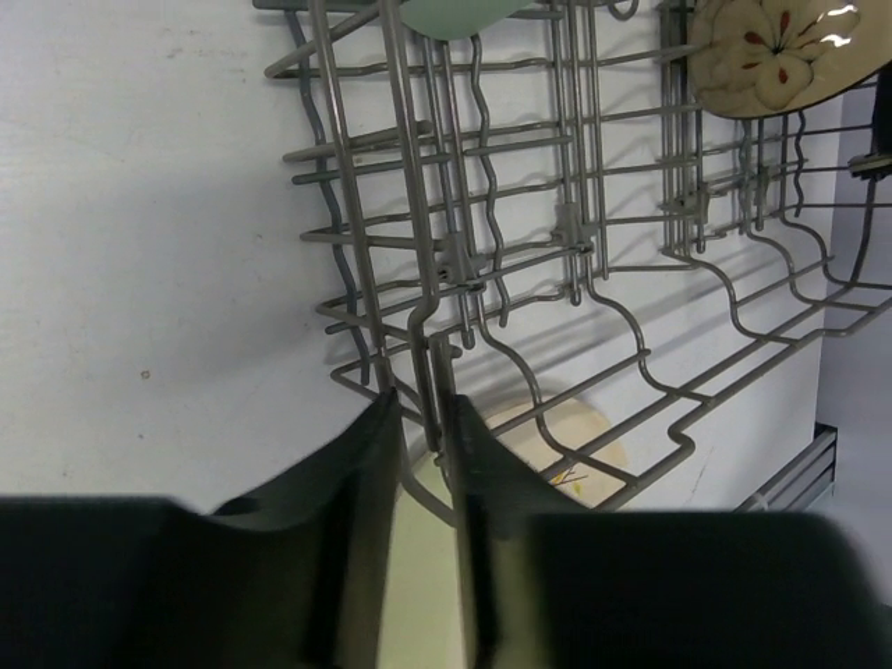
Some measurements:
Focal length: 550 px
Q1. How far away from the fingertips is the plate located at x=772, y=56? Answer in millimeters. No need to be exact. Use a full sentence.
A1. The plate located at x=772, y=56 sits 260 millimetres from the gripper's fingertips.

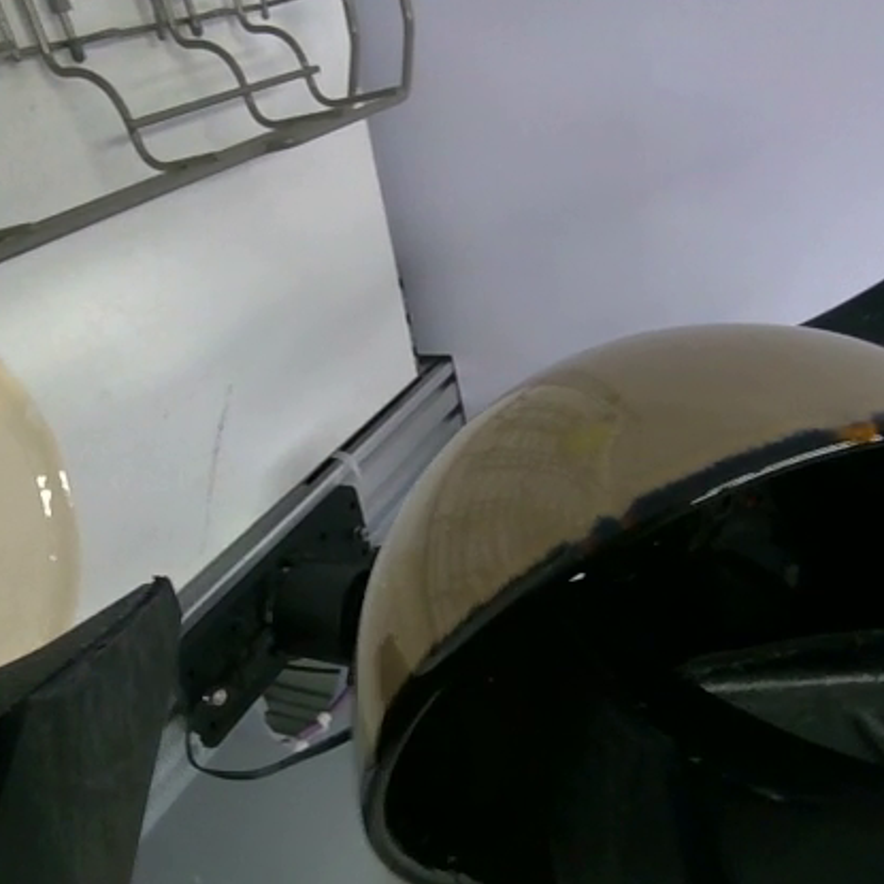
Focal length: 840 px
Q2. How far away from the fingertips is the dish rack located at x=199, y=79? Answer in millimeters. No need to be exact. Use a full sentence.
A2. The dish rack sits 389 millimetres from the gripper's fingertips.

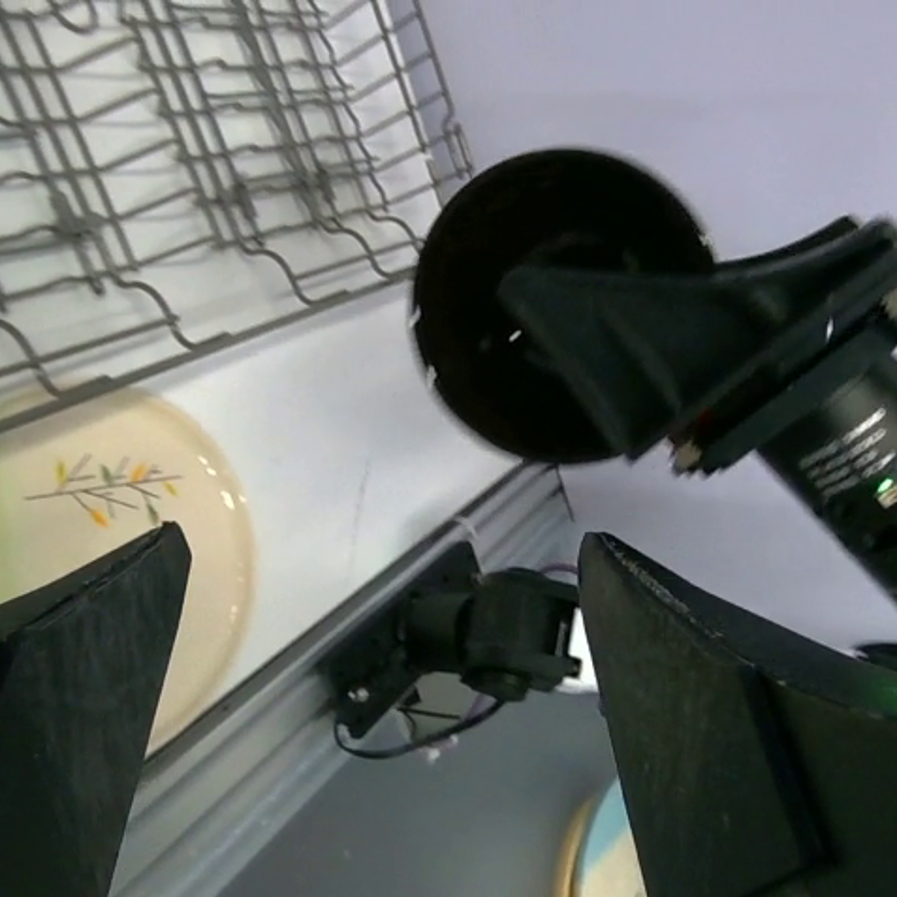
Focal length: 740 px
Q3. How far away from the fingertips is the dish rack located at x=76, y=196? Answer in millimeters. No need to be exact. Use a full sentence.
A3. The dish rack sits 369 millimetres from the gripper's fingertips.

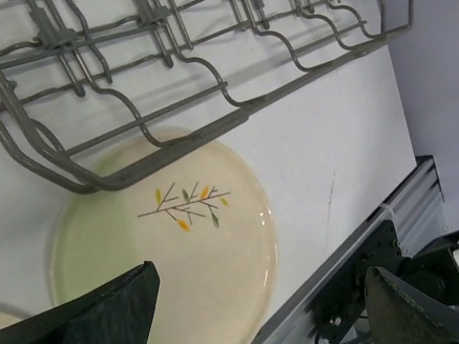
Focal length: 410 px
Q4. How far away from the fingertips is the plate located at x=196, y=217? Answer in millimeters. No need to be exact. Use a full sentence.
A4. The plate located at x=196, y=217 sits 213 millimetres from the gripper's fingertips.

